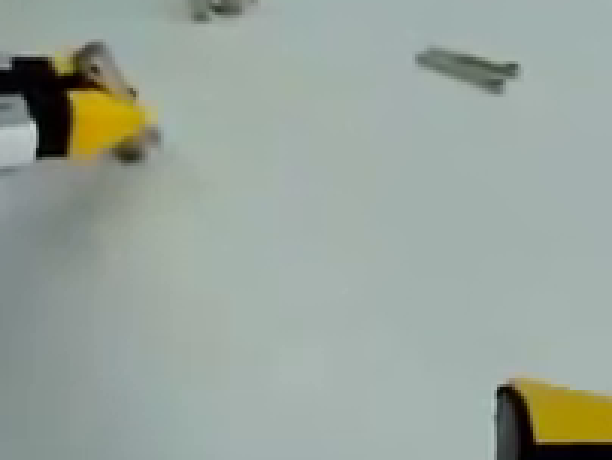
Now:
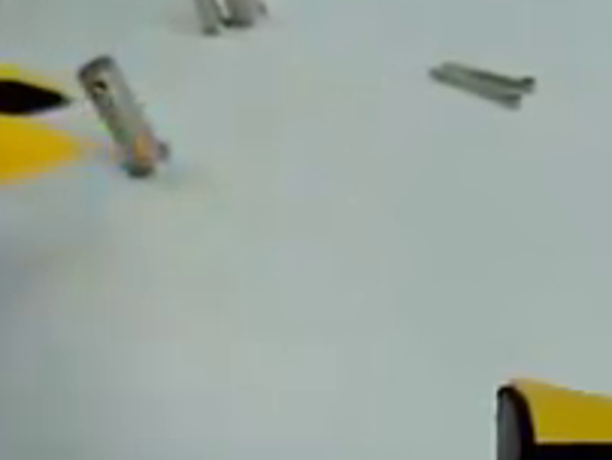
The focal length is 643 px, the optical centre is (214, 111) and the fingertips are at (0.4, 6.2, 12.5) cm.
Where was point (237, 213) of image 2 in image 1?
[230, 203]
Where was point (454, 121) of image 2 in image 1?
[440, 107]
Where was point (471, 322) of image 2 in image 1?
[459, 315]
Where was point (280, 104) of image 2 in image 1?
[269, 90]
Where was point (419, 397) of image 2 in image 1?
[414, 394]
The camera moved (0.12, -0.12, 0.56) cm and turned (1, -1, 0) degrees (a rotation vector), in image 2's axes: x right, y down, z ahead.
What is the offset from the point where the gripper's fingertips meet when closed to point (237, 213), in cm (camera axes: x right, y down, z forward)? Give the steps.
Same point in image 1: (230, 203)
Lens distortion: small
With the camera's turn undone = (230, 203) rotated by (-1, 1, 0) degrees = (241, 215)
Parallax in x = 241 - 237 = 4 px, too small to triangulate
Estimated depth ~ 28.5 cm
Right of the camera = (x - centre x) * depth / focal length = (237 - 214) * 28.5 / 643 = 1.0 cm
Down from the camera = (y - centre y) * depth / focal length = (213 - 111) * 28.5 / 643 = 4.5 cm
Offset = (right, down, depth) - fingertips = (1.0, 4.5, 28.5) - (0.4, 6.2, 12.5) = (0.6, -1.7, 16.0) cm
If I closed now, would that point be between the fingertips? no
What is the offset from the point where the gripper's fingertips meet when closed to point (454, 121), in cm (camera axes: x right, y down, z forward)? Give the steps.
Same point in image 1: (440, 107)
Lens distortion: small
With the camera's turn undone = (440, 107) rotated by (-1, 1, 0) degrees = (453, 118)
Parallax in y = 118 - 121 = -3 px, too small to triangulate
Estimated depth ~ 27.8 cm
Right of the camera ~ 10.9 cm
Down from the camera ~ 0.4 cm
Offset = (right, down, depth) - fingertips = (10.9, 0.4, 27.8) - (0.4, 6.2, 12.5) = (10.5, -5.8, 15.3) cm
If I closed now, would that point be between the fingertips? no
